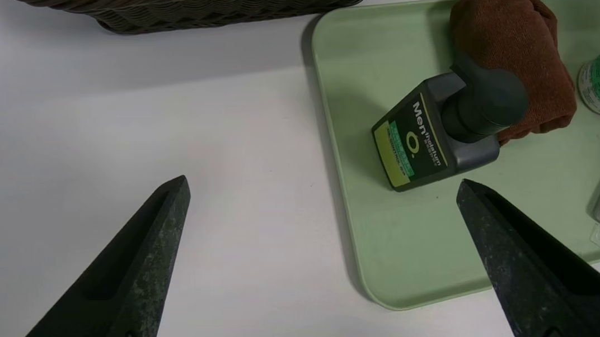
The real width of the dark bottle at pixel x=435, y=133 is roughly 0.063 metres.
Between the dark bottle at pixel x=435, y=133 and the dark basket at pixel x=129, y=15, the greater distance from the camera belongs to the dark basket.
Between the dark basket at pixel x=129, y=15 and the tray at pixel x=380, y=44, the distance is 0.214 metres.
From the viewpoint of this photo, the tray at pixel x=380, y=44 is 0.335 metres away.
